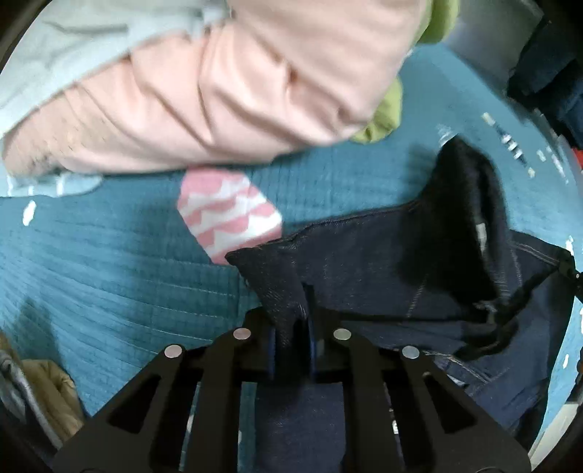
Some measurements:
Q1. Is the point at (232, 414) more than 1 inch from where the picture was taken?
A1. yep

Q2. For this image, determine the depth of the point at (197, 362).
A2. About 0.065 metres.

